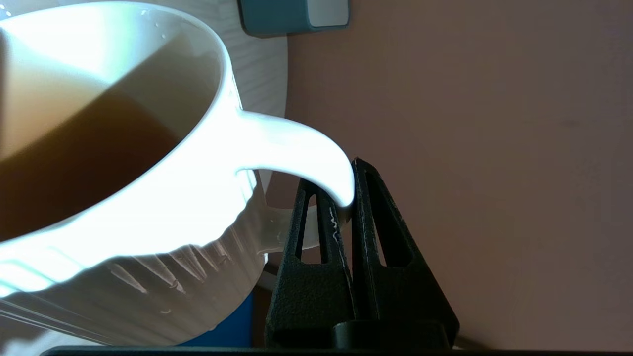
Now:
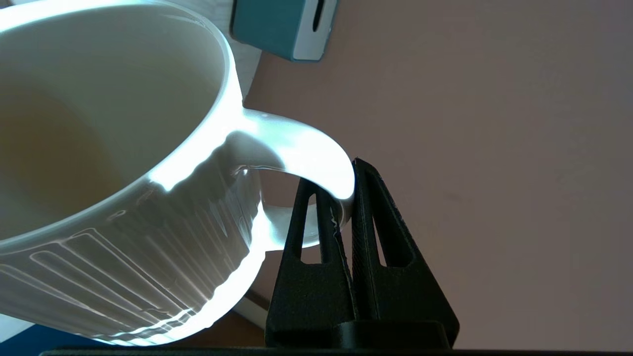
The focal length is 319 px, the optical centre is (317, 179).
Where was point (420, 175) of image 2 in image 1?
[511, 106]
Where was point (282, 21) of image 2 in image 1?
out of view
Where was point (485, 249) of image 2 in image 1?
out of view
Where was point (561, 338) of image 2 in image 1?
out of view
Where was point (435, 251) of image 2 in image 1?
[566, 198]
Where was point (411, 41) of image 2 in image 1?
out of view
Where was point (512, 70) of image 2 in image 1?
out of view
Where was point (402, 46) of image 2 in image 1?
out of view
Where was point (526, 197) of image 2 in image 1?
out of view
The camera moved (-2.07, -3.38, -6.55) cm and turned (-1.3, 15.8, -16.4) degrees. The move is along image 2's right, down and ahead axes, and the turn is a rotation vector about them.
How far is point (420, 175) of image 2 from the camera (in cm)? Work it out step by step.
Match in image 1: (511, 106)
Lens distortion: small
With the camera's turn undone = (511, 106) rotated by (1.3, -15.8, 16.4) degrees = (418, 147)
Disparity in y = 147 − 175 = -28 px
Pixels from centre = 147 − 179 = -32 px
Depth = (focal length × move down − pixels from centre × move ahead) / disparity = (319 × (-3.38) − (-32) × (-6.55)) / (-28) = (-1078.22 − 209.6) / (-28) = -1287.82 / (-28) = 46.0 cm
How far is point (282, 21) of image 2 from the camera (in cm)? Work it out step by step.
Match in image 1: out of view, so can't triangulate
Depth ≈ 36.4 cm
